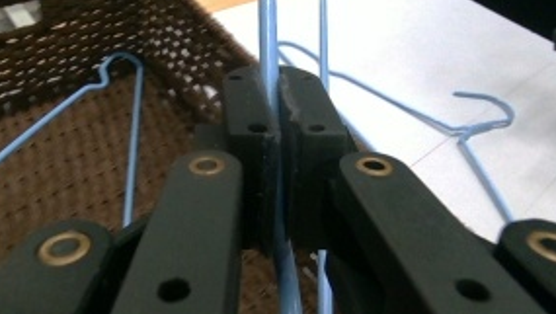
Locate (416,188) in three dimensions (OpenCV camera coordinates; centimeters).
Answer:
(2.4, 0.5, 7.7)

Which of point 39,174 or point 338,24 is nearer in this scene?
point 39,174

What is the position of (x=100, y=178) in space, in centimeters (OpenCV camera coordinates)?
(-13.9, 1.7, 32.0)

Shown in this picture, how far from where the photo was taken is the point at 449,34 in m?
0.592

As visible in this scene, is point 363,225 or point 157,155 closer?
point 363,225

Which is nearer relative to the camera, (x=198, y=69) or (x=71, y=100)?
(x=198, y=69)

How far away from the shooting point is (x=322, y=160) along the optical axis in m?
0.089

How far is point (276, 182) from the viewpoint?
0.304 ft

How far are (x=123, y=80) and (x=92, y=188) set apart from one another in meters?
0.130

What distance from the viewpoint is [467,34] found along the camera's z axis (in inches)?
23.65

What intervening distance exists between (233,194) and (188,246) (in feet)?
0.049

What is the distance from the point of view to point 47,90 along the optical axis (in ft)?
1.198

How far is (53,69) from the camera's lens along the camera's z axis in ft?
1.188

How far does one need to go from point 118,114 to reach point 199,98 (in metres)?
0.084

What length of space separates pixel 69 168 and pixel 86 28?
129 mm

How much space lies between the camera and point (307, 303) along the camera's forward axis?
0.291 meters

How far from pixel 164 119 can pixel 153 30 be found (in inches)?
3.20

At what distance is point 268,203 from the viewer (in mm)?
92

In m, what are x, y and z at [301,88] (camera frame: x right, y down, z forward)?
(0.005, -0.017, 0.105)

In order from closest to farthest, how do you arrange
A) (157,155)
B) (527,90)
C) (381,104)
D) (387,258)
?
1. (387,258)
2. (157,155)
3. (381,104)
4. (527,90)

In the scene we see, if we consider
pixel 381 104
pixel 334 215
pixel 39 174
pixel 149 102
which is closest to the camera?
pixel 334 215

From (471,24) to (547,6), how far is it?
0.305 metres

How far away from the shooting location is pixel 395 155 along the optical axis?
1.352 ft
